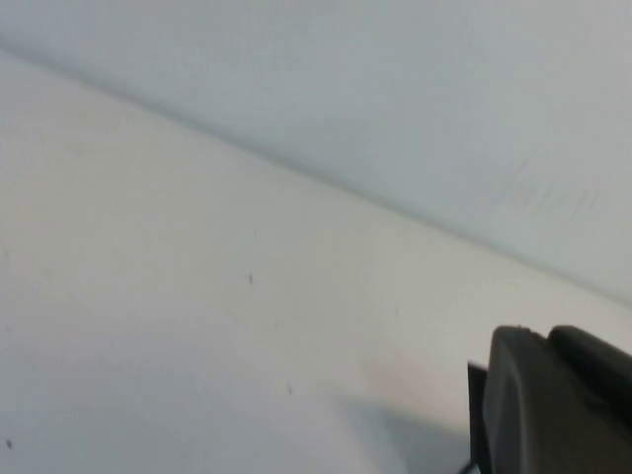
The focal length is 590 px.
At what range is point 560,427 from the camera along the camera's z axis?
0.249ft

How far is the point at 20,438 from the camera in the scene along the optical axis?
302mm

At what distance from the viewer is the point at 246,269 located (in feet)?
1.678

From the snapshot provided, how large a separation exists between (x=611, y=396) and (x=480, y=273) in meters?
0.641

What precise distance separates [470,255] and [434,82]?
22.2 cm

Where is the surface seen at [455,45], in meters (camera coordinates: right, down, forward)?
(0.147, -0.205, 0.616)

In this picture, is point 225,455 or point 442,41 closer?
point 225,455

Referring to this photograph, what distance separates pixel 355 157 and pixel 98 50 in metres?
0.302

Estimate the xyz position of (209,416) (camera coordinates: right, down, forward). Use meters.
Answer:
(-0.061, 0.102, 0.357)

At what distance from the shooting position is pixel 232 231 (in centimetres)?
55.3

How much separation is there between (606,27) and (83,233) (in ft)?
1.742

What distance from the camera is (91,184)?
0.517 metres

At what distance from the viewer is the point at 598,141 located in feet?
2.176

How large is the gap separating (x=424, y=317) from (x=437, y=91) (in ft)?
0.816

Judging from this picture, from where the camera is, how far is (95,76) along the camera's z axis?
655 millimetres

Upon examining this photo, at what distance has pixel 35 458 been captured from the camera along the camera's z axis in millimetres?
296

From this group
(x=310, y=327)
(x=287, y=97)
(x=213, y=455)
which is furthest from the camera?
(x=287, y=97)

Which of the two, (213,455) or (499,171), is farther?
(499,171)

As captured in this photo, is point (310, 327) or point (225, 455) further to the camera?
point (310, 327)

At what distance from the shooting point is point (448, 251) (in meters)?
0.725

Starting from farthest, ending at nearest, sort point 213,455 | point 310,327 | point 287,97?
1. point 287,97
2. point 310,327
3. point 213,455

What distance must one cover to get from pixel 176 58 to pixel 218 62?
4.5cm

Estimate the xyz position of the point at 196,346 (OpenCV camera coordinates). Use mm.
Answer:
(-78, 68, 402)
